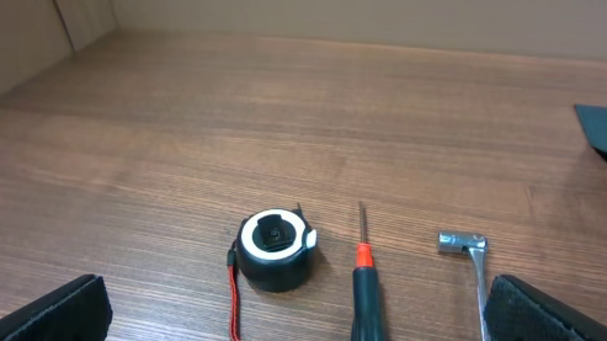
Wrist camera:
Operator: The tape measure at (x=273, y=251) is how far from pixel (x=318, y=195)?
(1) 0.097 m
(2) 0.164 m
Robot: 1
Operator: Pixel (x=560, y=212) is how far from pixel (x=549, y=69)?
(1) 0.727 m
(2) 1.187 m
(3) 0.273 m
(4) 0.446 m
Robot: 3
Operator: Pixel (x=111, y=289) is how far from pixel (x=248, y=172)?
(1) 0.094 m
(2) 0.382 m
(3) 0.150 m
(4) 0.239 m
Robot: 3
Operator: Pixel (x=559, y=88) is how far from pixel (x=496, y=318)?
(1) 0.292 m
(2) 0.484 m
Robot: 2
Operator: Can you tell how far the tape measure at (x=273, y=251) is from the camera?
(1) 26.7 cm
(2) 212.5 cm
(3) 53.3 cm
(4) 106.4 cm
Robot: 1
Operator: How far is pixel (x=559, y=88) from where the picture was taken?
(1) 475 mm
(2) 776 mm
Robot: 1
